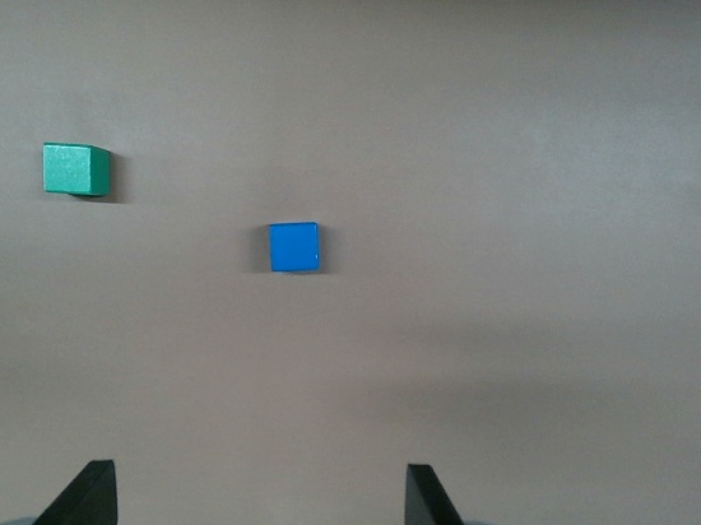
tool tip to the block at (75,167) (cm): 43.8
